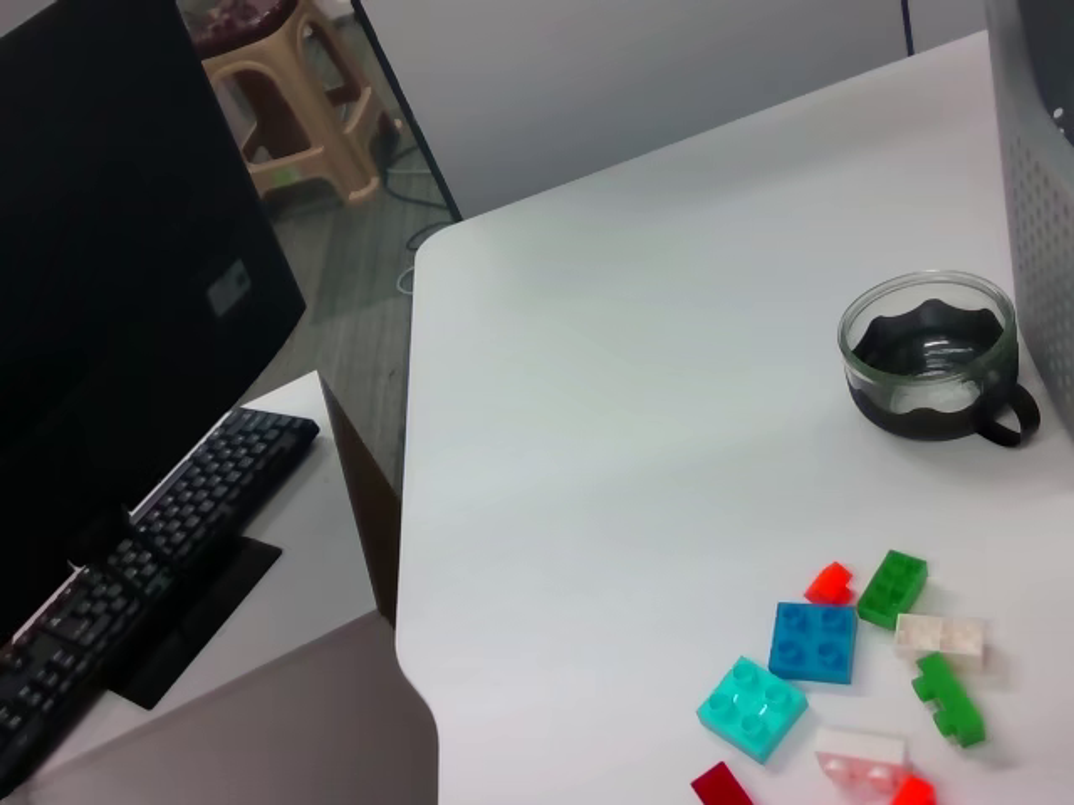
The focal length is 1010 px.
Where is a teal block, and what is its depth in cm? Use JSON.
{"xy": [750, 708], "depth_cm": 40.1}
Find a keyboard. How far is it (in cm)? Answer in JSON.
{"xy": [57, 663], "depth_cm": 83.4}
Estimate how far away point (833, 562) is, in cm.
43.9
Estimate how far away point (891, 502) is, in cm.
45.3
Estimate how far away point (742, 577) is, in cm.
45.4
